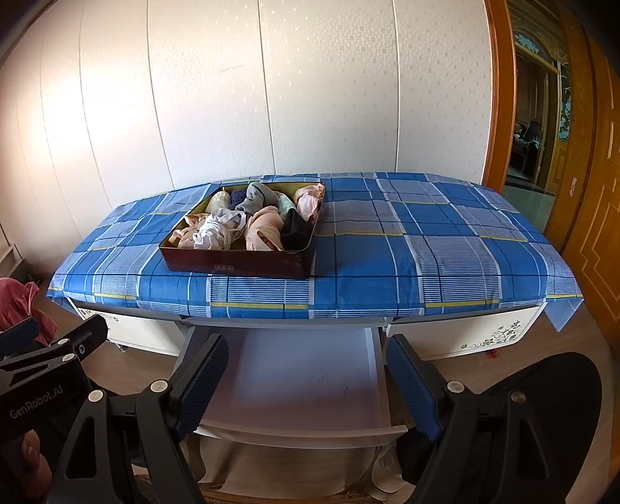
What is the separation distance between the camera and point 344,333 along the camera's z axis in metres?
0.57

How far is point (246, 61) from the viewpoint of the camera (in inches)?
19.14

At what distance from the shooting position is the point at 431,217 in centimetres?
45.9

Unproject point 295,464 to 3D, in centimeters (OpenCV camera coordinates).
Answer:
(-3.4, 50.8, 42.1)

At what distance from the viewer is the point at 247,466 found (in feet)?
1.36

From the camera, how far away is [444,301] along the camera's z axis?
0.33 m

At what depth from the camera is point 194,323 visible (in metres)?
0.50

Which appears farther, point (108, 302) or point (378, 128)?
point (378, 128)

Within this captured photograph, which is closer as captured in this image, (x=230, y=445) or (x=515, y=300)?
(x=515, y=300)

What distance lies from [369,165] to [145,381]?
994mm

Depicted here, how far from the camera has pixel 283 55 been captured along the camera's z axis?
479 mm

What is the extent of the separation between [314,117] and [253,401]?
703 mm

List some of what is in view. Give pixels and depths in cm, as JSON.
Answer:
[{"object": "pale drawer", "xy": [296, 383], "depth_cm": 46.7}]

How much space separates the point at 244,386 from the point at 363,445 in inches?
10.97

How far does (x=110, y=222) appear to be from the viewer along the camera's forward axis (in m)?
0.60

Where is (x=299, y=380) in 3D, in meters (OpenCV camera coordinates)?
(-0.022, 0.274, 0.473)

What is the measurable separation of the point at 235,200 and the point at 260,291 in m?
0.23

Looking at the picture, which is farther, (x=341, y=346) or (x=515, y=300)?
(x=341, y=346)
